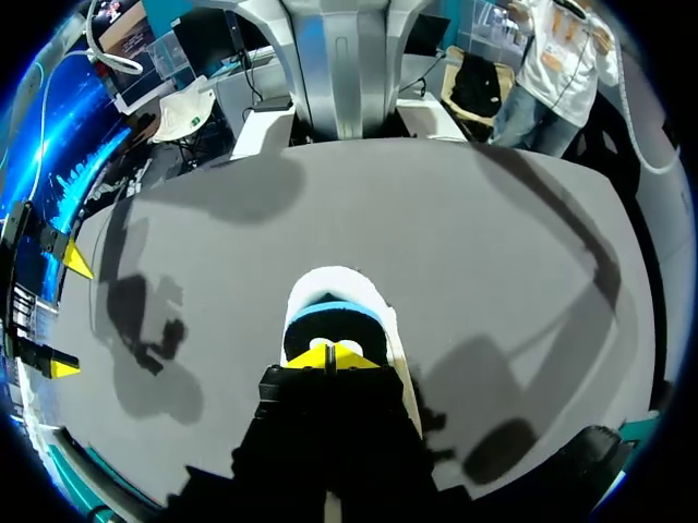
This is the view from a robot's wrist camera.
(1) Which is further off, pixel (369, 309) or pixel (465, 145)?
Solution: pixel (465, 145)
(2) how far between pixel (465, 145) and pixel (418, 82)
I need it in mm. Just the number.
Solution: 717
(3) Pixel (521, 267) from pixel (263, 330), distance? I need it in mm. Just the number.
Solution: 313
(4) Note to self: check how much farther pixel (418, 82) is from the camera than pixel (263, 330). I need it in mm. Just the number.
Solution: 509
